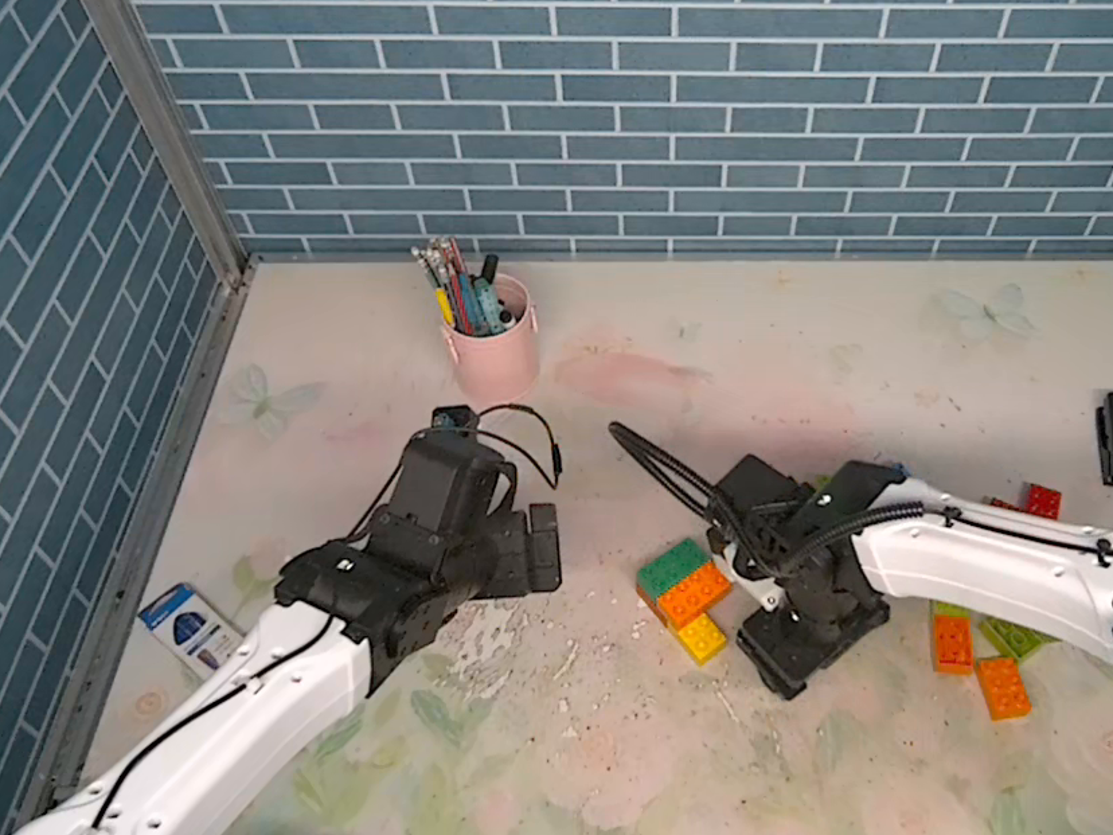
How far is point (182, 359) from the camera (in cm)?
117.0
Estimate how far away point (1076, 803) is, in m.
0.832
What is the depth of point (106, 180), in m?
1.008
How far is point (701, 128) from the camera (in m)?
1.123
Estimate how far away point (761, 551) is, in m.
0.731
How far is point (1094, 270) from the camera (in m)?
1.259
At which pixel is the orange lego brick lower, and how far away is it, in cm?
(953, 644), 90.8 cm
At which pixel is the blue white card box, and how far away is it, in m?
(161, 608), 0.923 m
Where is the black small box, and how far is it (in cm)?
(1112, 426), 104.4 cm
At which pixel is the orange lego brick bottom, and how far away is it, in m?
(1006, 694), 0.873 m
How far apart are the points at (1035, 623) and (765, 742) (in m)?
0.382
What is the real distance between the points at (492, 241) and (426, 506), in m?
0.677
